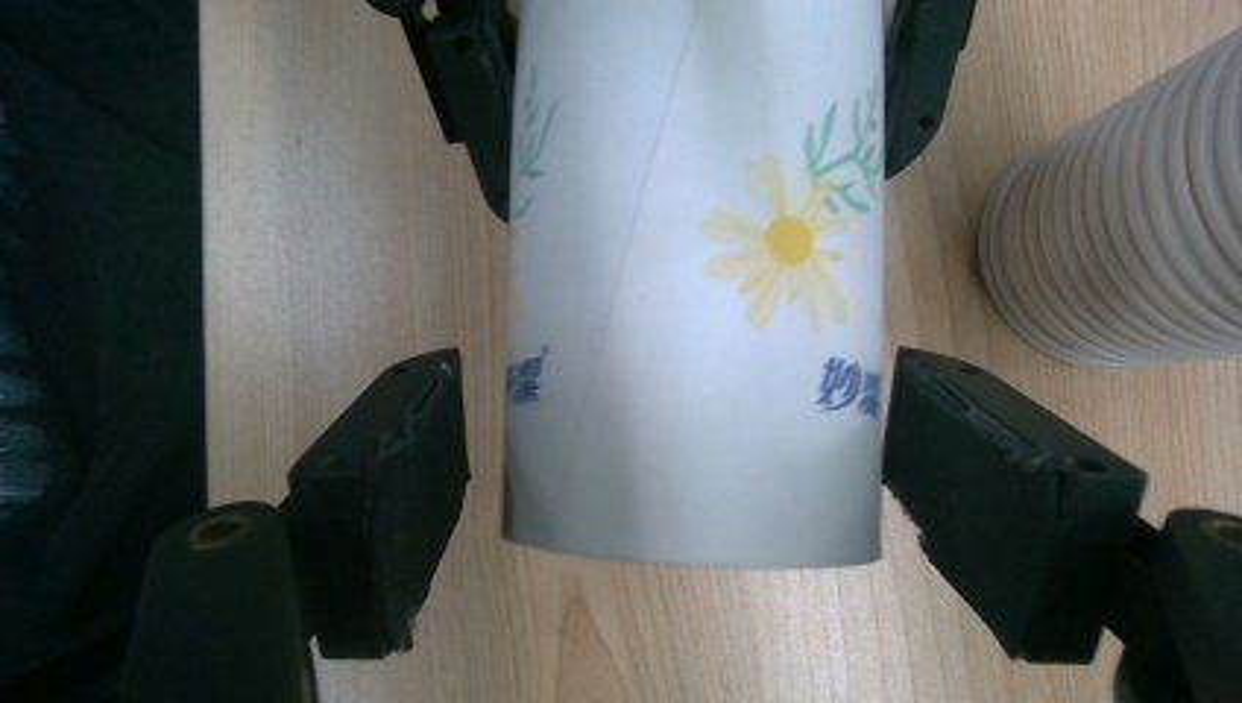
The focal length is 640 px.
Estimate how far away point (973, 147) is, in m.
0.200
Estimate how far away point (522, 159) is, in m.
0.086
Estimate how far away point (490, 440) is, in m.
0.183
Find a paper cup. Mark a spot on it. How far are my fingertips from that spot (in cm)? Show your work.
Where the fingertips would meet: pixel (670, 388), depth ~ 11.2 cm
Paper cup: pixel (695, 329), depth ~ 7.4 cm
Forward = object depth - fingertip depth = 7.4 - 11.2 = -3.8 cm
Right of the fingertips ~ 0.0 cm
Down from the fingertips ~ -0.9 cm
Straight-line distance = sqrt(forward**2 + right**2 + down**2) = sqrt((-3.8)**2 + 0.0**2 + (-0.9)**2) = 3.9 cm
